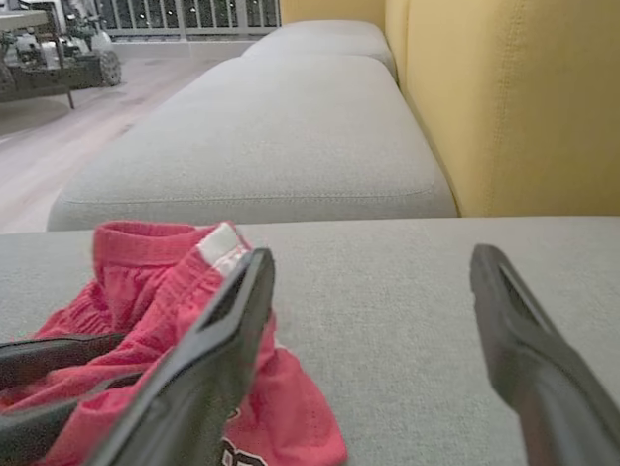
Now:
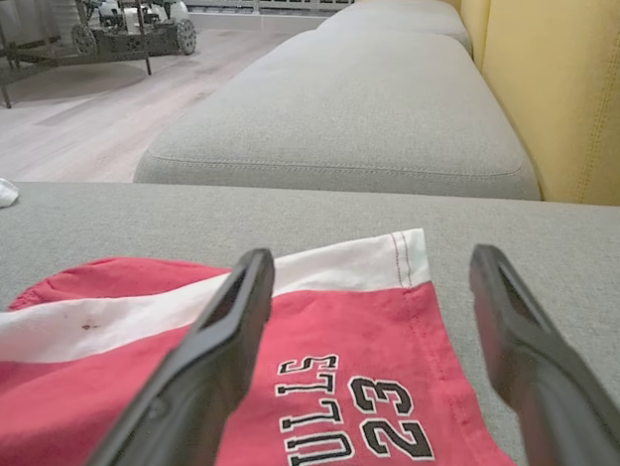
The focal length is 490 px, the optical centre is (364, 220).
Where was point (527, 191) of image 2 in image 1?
[441, 207]
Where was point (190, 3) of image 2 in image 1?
[114, 33]
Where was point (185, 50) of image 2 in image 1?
[109, 81]
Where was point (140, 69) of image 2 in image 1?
[62, 104]
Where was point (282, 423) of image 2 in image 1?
out of view
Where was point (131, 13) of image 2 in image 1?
[49, 47]
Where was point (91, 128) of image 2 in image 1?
[11, 170]
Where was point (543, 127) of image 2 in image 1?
[453, 144]
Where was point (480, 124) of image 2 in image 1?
[395, 145]
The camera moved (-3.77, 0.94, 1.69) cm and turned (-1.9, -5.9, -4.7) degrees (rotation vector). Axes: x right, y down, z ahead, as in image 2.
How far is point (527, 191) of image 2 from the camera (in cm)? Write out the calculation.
Same point in image 1: (441, 207)
Lens distortion: small
With the camera's turn undone = (441, 207) rotated by (1.9, 5.9, 4.7) degrees = (495, 199)
Parallax in x = 495 - 527 = -32 px
Pixels from centre = 495 - 364 = 131 px
Depth = (focal length * move right - pixels from centre * move ahead) / parallax = (490 * (-3.77) - 131 * 1.69) / (-32) = (-1847.3 - 221.39) / (-32) = -2068.69 / (-32) = 64.6 cm
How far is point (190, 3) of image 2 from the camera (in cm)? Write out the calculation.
Same point in image 1: (114, 33)
Lens distortion: small
With the camera's turn undone = (114, 33) rotated by (1.9, 5.9, 4.7) degrees = (188, 6)
Parallax in y = 6 - 3 = 3 px, too small to triangulate
Estimated depth: about 405.5 cm
